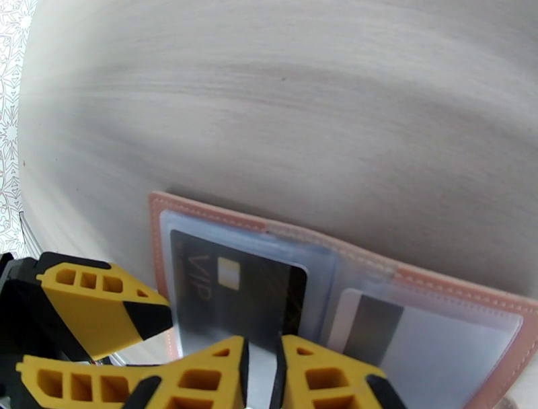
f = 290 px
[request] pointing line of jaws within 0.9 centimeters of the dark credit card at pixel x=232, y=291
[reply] Nope
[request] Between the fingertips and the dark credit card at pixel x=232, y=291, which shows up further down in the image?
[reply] The fingertips
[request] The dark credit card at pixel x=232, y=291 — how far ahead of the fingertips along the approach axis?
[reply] Roughly 0.6 inches
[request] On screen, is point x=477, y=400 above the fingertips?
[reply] Nope
